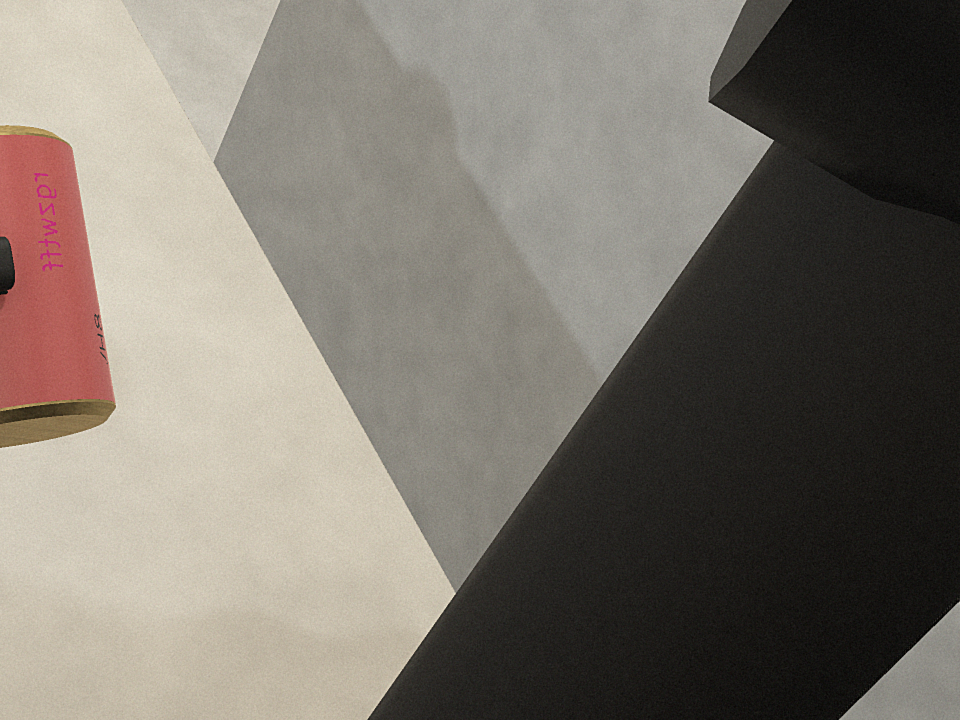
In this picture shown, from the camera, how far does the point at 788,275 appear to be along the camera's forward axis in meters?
0.311

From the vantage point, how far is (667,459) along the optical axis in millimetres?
339

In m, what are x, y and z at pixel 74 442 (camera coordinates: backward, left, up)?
(-0.883, 0.193, -0.039)

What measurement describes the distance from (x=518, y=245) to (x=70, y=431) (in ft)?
2.378

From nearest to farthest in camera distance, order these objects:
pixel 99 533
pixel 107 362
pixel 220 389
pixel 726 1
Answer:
pixel 107 362 → pixel 99 533 → pixel 220 389 → pixel 726 1

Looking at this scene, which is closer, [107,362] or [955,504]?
[955,504]

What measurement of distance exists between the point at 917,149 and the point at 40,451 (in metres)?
0.667

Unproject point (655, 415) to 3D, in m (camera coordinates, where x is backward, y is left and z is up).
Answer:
(-0.342, -0.032, -0.010)

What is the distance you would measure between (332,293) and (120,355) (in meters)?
0.713

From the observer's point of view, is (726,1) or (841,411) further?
(726,1)

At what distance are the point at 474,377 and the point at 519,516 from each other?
1.091 meters

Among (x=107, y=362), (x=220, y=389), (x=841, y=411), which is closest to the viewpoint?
(x=841, y=411)

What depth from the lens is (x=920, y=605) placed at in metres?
0.340

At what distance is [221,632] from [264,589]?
0.033 metres

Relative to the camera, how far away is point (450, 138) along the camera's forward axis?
4.770 ft

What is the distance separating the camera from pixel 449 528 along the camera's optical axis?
61.16 inches

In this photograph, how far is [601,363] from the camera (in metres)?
1.355

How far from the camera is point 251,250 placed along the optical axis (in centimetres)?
100.5

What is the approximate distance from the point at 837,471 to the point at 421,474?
1264 mm

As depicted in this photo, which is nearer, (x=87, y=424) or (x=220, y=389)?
(x=87, y=424)

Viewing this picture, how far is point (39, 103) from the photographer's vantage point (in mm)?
1010

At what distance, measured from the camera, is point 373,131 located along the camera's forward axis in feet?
5.046

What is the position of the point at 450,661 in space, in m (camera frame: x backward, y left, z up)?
(-0.407, 0.006, -0.066)
